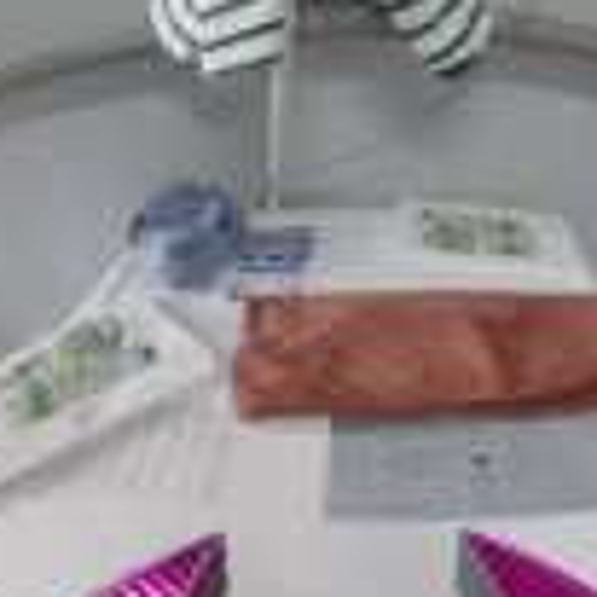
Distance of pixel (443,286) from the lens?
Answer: approx. 55.2 cm
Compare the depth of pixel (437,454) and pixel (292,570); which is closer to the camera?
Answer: pixel (292,570)
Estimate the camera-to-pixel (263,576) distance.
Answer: approx. 26.7 cm
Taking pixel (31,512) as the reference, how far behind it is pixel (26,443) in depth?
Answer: approx. 5.2 cm
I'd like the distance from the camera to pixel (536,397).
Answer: approx. 36.7 cm
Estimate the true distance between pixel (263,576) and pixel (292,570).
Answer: approx. 1.8 cm
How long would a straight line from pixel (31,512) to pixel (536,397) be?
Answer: approx. 40.0 cm
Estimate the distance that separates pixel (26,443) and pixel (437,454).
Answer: approx. 32.7 cm
